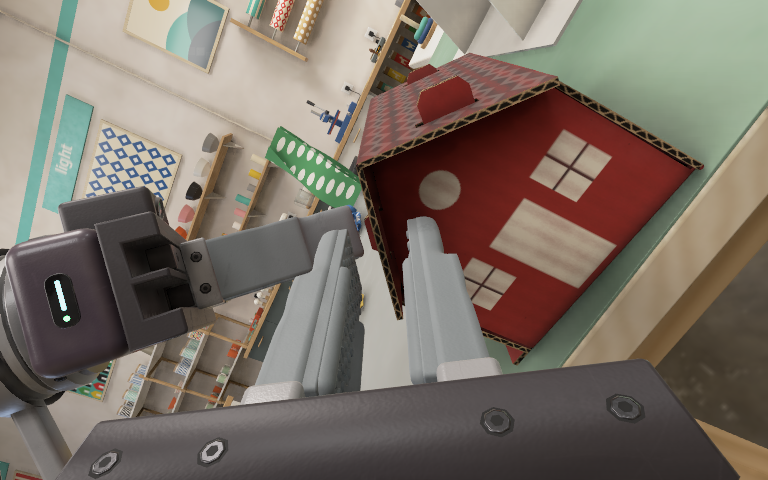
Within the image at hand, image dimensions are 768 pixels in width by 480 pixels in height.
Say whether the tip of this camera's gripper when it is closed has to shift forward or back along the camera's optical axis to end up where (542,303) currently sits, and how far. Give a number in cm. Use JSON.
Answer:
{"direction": "forward", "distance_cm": 3.5}

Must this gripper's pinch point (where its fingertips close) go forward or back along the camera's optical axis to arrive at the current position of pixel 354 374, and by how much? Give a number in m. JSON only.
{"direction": "back", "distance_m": 0.040}

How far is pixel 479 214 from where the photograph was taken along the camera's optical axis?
166mm

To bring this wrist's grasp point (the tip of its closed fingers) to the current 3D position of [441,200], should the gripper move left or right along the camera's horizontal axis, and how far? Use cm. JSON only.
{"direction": "right", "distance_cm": 2.4}

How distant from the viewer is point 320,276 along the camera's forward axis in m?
0.12

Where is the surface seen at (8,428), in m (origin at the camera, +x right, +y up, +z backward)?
(-4.364, -2.191, -4.594)

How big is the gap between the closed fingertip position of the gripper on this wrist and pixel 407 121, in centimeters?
5.7

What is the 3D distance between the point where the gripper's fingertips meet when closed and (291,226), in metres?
0.06

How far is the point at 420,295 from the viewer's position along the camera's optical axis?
4.07 inches

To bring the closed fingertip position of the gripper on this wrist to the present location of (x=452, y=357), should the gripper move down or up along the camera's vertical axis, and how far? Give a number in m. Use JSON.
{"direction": "down", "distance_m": 0.018}

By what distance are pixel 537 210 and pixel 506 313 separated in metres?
0.05

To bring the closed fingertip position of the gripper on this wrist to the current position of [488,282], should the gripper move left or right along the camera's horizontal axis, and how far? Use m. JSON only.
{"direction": "right", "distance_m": 0.048}

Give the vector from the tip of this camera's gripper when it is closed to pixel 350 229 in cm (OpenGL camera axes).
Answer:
(-1.8, 1.1, -5.6)

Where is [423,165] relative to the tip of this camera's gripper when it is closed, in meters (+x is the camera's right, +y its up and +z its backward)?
(0.016, 0.035, -0.002)

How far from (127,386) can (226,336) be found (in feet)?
4.41

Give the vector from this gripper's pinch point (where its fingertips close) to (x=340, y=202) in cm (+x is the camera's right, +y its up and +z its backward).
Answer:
(-13.5, 12.3, -107.9)

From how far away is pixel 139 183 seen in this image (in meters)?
3.62

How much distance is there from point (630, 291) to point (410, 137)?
4.55 inches

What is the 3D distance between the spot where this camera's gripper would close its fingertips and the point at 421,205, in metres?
0.03

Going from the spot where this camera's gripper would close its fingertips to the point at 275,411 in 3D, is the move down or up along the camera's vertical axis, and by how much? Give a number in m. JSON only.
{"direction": "down", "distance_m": 0.022}
